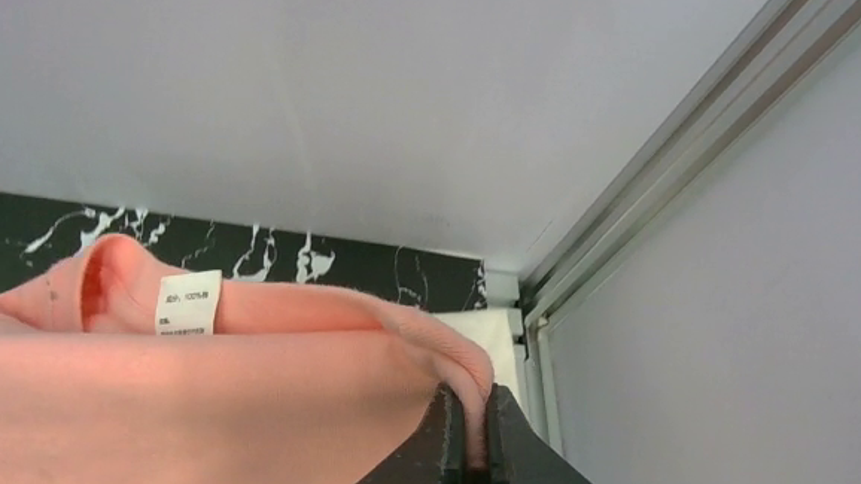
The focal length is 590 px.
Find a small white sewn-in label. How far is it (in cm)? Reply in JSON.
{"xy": [186, 303], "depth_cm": 18.3}
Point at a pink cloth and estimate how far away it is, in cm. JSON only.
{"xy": [313, 377], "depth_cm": 17.4}
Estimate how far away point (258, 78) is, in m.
0.271
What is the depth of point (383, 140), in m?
0.314
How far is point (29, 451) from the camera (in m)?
0.173
